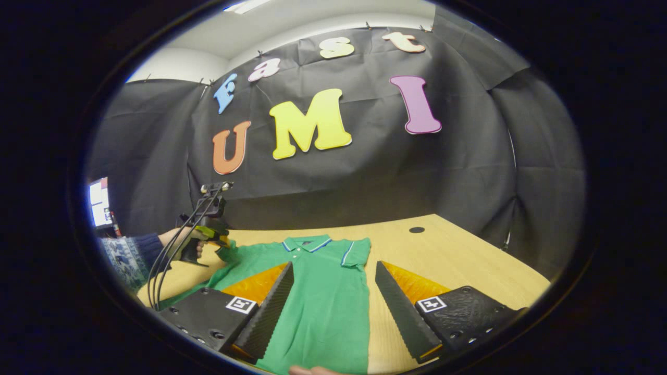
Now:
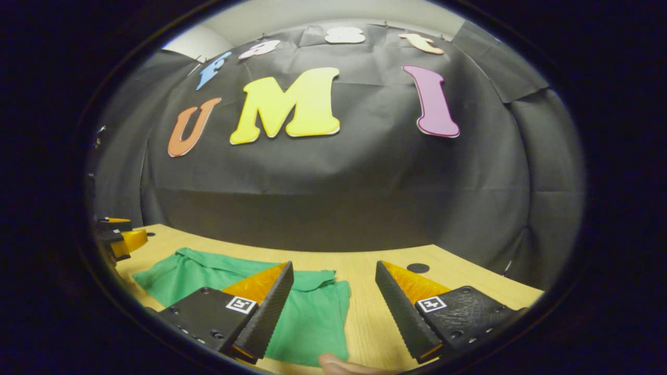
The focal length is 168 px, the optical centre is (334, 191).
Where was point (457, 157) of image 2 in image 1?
[444, 144]
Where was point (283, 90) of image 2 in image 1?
[304, 113]
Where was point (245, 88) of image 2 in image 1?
[270, 113]
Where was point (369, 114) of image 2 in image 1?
[370, 125]
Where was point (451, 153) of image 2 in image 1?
[438, 142]
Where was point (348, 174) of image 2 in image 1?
[363, 171]
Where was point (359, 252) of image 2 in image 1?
[380, 223]
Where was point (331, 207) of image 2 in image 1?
[355, 193]
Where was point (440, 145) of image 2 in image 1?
[428, 138]
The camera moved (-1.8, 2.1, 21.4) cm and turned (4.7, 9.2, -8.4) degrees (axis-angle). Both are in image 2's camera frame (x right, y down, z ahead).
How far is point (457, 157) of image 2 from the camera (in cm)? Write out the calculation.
In image 1: (444, 144)
Lens distortion: too large to triangulate
Estimated depth ≈ 39.0 cm
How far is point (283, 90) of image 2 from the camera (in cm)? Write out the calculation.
In image 1: (304, 113)
Lens distortion: too large to triangulate
Estimated depth ≈ 43.6 cm
